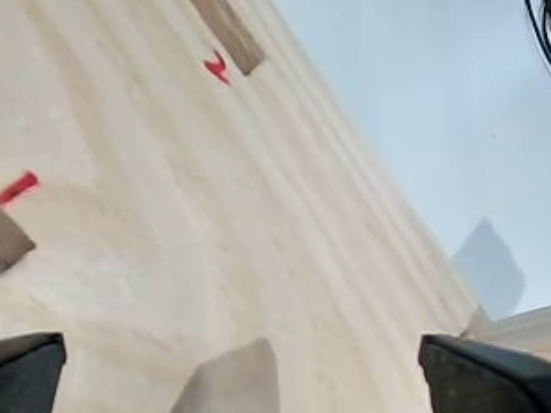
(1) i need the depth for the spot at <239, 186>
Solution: around 15.4 cm
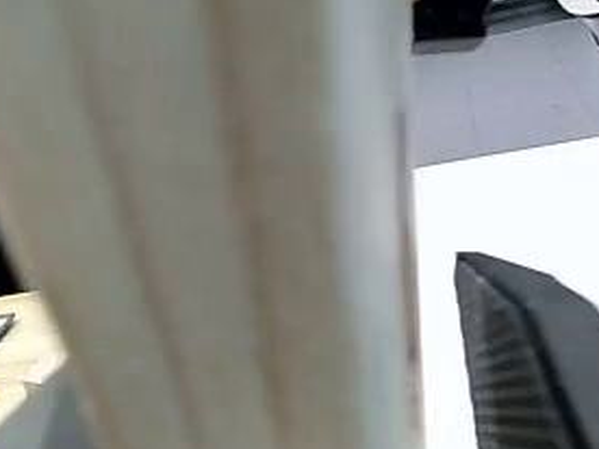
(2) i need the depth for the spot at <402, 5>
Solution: around 5.7 cm
